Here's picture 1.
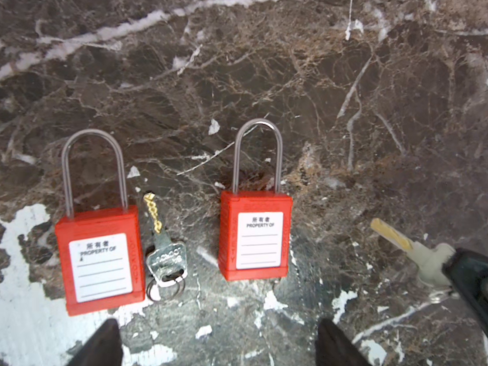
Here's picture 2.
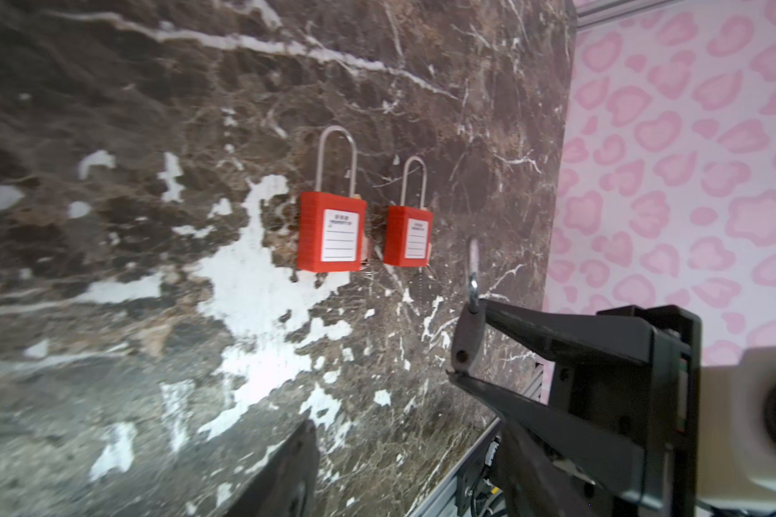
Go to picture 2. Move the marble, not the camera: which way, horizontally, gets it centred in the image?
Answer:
right
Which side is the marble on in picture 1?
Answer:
right
